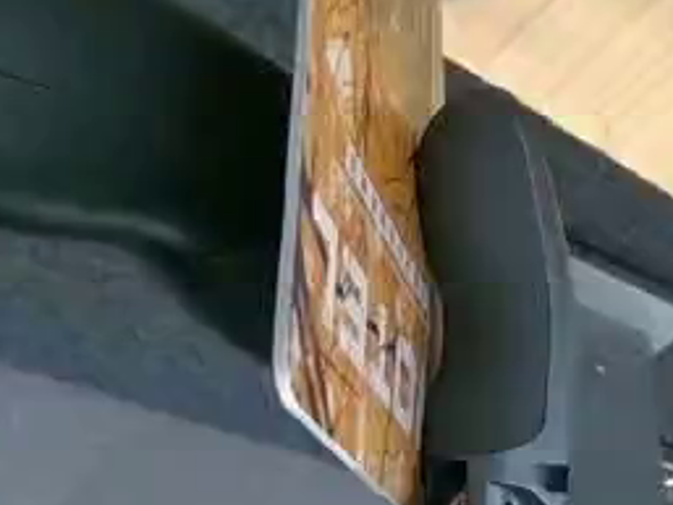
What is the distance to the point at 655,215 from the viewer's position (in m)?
1.328

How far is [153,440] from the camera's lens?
165.3cm

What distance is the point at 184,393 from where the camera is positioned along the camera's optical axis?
1.574 m

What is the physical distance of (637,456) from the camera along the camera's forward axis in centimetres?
132.0

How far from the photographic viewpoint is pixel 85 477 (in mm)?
1709

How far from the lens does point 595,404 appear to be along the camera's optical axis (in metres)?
1.318

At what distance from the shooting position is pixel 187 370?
154.0 centimetres

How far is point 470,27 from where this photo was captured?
21.5 cm

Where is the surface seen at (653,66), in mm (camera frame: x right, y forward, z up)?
(63, 225, 37)

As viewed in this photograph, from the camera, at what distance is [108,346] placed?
1.491 m
